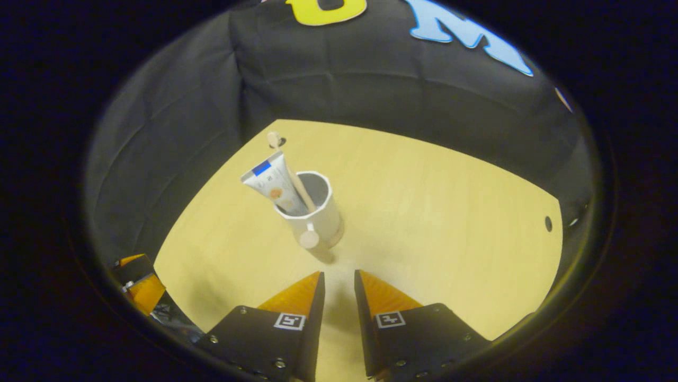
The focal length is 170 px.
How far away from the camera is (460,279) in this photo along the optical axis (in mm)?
206

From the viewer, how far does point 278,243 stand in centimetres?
30.1

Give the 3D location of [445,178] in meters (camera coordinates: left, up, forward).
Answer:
(-0.253, 0.046, 0.352)

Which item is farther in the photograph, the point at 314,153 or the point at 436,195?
the point at 314,153

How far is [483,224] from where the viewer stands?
26.1 centimetres

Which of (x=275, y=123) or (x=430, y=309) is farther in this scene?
(x=275, y=123)

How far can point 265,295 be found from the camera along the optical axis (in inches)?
9.23

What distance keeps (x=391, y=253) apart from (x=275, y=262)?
0.684ft

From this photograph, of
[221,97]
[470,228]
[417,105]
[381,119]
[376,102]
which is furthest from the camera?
[221,97]

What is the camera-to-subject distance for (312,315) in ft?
0.245

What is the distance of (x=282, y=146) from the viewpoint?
50.3 centimetres

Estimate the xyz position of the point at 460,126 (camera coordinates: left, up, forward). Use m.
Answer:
(-0.354, 0.232, 0.371)

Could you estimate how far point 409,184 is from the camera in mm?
355

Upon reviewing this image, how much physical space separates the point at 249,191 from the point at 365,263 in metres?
0.337

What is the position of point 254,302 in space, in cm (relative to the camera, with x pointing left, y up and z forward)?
(15.7, -22.3, 22.3)

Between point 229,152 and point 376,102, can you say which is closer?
point 376,102

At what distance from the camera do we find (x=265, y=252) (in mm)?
291

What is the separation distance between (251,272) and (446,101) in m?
0.665

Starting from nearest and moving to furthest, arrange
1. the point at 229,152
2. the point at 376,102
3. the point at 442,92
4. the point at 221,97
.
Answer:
the point at 442,92 < the point at 376,102 < the point at 221,97 < the point at 229,152

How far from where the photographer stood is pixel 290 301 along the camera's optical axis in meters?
0.089

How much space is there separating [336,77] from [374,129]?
25.3 centimetres

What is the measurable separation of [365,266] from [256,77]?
90.6 cm

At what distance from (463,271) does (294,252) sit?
31.2cm
